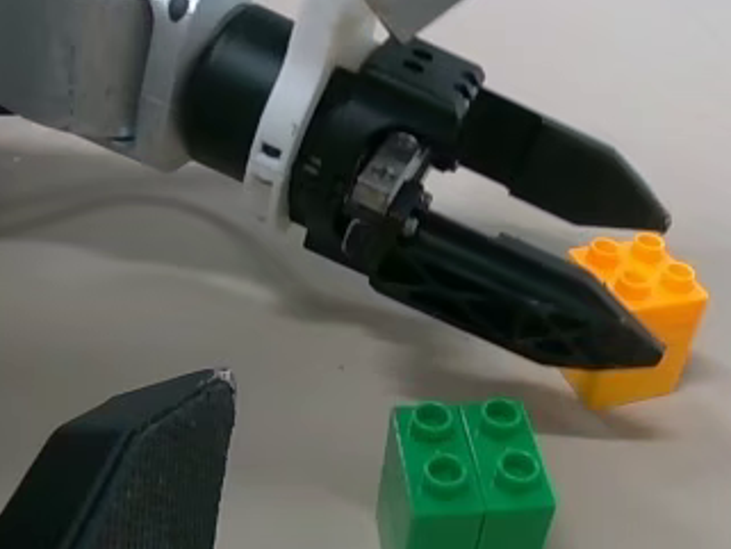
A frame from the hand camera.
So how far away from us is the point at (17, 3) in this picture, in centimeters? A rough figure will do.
22cm
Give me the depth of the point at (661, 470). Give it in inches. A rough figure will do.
9in
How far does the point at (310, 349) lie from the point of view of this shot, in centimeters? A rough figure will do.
26cm
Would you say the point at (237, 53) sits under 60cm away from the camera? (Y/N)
Y
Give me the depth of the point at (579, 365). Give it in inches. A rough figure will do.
9in
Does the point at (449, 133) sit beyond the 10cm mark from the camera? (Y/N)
Y
